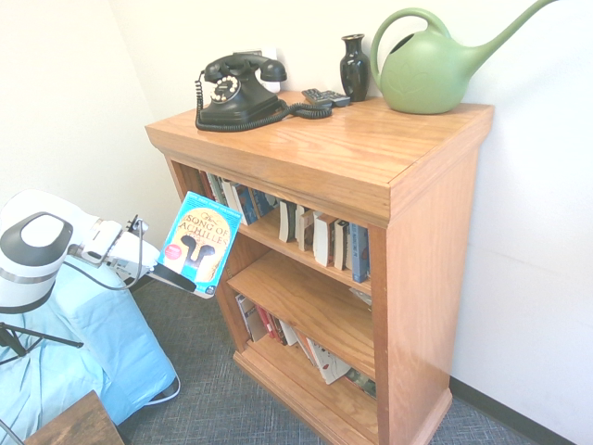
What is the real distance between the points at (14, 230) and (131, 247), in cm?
16.8
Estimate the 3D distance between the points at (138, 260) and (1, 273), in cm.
20.0
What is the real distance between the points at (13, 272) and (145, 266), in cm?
19.1
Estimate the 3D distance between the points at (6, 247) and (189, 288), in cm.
31.2
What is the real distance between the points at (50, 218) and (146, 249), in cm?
16.0
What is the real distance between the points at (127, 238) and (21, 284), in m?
0.170
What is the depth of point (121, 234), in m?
0.651
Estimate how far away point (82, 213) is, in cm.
67.9
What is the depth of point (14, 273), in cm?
57.1
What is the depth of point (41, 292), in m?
0.626
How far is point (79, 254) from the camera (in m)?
0.667
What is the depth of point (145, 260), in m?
0.645
